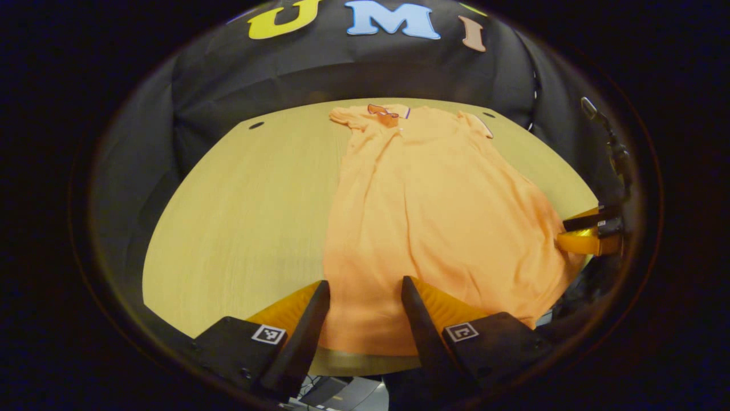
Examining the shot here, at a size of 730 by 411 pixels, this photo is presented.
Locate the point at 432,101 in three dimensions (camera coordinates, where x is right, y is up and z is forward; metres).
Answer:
(0.276, 0.502, 0.590)

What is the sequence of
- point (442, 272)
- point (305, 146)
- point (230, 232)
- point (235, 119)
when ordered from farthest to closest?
point (235, 119)
point (305, 146)
point (230, 232)
point (442, 272)

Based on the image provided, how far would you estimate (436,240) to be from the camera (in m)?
0.169

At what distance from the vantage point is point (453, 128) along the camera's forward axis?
356 mm

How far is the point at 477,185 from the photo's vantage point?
222mm

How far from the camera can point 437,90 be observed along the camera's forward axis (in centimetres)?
58.4

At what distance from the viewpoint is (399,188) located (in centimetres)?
22.1

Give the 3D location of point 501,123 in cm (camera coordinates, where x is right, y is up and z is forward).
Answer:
(51.3, 36.7, 46.5)

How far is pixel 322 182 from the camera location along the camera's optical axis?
0.789 feet

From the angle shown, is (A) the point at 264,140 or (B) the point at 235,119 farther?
(B) the point at 235,119

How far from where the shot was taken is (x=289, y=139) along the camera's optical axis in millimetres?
353

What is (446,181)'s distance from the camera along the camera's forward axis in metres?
0.229

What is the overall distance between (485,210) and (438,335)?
18.2 centimetres

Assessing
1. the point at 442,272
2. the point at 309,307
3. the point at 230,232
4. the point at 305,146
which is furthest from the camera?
the point at 305,146

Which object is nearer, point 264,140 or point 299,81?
point 264,140

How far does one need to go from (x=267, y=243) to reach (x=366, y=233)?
0.363ft

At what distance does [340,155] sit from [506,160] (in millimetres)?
330

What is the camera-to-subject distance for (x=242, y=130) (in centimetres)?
47.2

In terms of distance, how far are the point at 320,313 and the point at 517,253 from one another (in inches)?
8.21

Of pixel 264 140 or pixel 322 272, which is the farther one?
pixel 264 140

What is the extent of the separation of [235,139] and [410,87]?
0.692 m

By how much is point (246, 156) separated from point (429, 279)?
41.3cm

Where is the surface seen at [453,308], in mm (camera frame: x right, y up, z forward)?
(55, -70, 88)
